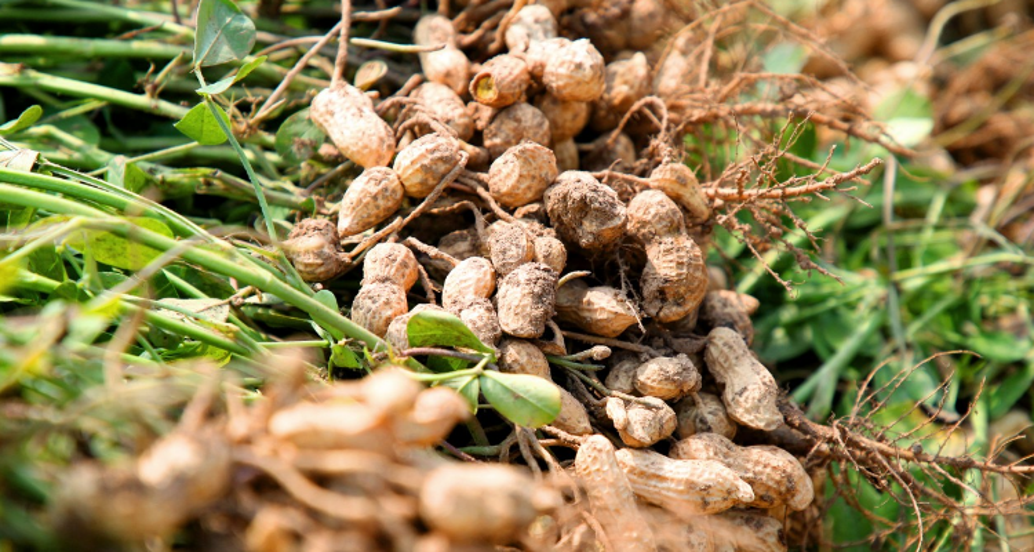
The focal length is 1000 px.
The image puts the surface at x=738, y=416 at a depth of 286 millimetres.
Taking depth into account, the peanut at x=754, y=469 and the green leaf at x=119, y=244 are 181 millimetres apart.
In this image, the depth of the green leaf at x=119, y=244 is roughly 264 millimetres.
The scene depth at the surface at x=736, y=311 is 319 millimetres.
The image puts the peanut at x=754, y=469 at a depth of 275 millimetres.
